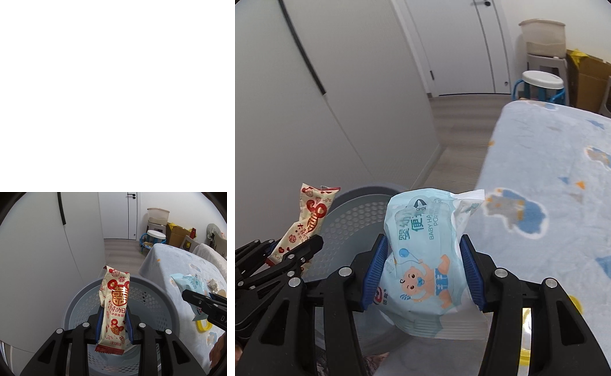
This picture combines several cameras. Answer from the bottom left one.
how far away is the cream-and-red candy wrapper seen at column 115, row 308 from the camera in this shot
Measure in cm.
10.6 centimetres
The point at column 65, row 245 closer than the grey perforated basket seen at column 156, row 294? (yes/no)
no
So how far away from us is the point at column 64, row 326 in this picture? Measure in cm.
15.3 centimetres
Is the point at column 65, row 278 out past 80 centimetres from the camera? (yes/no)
no
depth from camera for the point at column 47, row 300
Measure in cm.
27.8 centimetres
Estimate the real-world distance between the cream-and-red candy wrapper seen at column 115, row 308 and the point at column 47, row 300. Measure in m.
0.324 metres
